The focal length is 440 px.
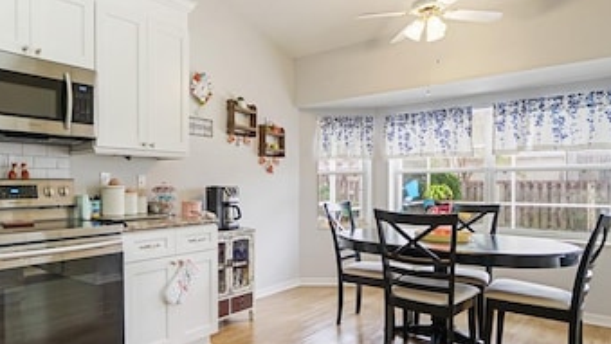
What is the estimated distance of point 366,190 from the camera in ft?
17.6

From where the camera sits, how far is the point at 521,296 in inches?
119

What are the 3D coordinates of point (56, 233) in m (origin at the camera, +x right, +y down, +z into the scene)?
(-1.25, 0.31, 1.99)

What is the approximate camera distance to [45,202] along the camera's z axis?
2553mm

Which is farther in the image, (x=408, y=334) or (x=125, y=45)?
(x=408, y=334)

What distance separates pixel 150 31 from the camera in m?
2.94

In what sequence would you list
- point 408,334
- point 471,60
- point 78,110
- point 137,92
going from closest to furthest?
1. point 78,110
2. point 137,92
3. point 408,334
4. point 471,60

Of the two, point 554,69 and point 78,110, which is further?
point 554,69

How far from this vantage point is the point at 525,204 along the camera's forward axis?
15.4ft

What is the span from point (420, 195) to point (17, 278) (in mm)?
4187

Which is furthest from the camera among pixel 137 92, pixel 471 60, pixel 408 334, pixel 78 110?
pixel 471 60

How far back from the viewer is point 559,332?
3917 millimetres

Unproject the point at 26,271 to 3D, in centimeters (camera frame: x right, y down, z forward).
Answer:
(-132, 47, 185)

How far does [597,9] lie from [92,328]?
413cm

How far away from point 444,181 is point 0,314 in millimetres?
4337

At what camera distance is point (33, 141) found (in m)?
2.46

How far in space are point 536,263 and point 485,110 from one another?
2.44m

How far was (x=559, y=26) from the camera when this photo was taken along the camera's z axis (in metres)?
3.90

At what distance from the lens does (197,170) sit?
3.84 m

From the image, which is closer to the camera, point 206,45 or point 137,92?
point 137,92

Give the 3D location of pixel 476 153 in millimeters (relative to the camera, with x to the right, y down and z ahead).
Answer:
(1600, -174, 4821)

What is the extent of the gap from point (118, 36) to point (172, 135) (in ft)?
2.56

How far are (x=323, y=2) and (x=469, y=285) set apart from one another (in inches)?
106
